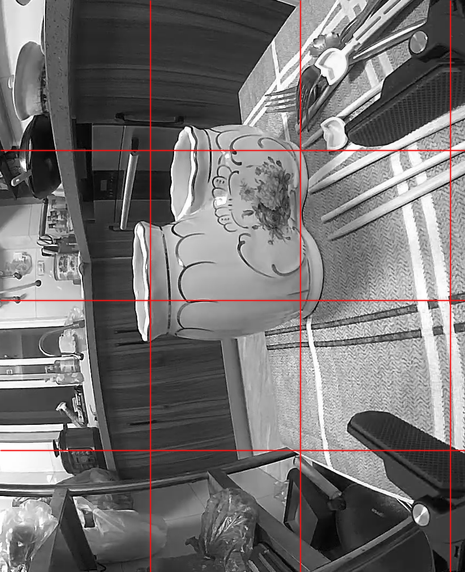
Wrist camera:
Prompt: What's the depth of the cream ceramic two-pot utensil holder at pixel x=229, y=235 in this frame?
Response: 21.6 centimetres

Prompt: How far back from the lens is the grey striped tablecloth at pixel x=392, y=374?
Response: 18.1 centimetres

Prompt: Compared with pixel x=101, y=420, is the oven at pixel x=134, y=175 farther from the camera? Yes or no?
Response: no

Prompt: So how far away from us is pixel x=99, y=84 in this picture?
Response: 50.6 centimetres

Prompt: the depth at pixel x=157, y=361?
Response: 160.4 centimetres

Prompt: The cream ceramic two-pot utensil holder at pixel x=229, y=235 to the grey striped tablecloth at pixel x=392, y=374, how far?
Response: 13.8 centimetres

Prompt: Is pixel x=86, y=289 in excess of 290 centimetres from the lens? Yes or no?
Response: no

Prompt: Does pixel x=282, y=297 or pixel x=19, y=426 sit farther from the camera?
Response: pixel x=19, y=426

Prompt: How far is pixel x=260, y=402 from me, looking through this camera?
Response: 155.4 centimetres

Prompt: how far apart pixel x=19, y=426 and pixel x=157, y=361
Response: 131.4 centimetres

